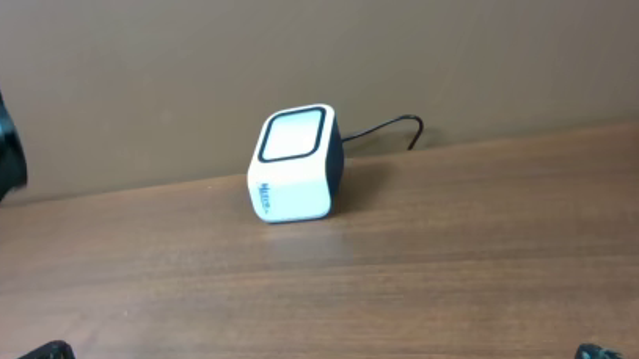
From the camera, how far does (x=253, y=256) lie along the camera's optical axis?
0.505 m

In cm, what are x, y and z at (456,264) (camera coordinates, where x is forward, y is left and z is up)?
(41.0, -11.0, -6.9)

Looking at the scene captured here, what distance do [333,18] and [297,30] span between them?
4.7 centimetres

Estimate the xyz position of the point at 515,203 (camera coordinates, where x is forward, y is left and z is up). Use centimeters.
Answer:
(46.4, -18.0, -2.2)

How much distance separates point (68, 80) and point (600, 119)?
27.24 inches

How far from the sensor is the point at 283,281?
452 mm

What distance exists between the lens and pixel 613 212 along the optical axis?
0.414 m

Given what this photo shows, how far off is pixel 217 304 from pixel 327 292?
0.101 m

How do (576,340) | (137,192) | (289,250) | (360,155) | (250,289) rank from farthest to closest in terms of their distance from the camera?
(137,192) → (360,155) → (289,250) → (250,289) → (576,340)

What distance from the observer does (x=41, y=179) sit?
2.713 feet

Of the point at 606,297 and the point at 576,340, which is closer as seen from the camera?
the point at 576,340

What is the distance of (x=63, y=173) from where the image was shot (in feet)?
2.654

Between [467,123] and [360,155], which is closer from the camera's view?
[467,123]

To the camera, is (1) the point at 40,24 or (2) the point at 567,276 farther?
(1) the point at 40,24

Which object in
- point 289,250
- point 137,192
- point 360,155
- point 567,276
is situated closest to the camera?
point 567,276

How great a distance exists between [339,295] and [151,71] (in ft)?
1.417

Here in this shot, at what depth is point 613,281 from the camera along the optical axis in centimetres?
34.7

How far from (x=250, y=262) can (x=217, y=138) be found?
0.863 feet

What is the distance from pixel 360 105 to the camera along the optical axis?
2.068 ft

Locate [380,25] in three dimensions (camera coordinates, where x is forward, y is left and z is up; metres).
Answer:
(0.576, -0.070, 0.174)

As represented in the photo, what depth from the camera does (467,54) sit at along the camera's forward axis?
0.568 m

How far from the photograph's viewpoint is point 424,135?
627 mm

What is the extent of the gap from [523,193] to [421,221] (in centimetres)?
9.8
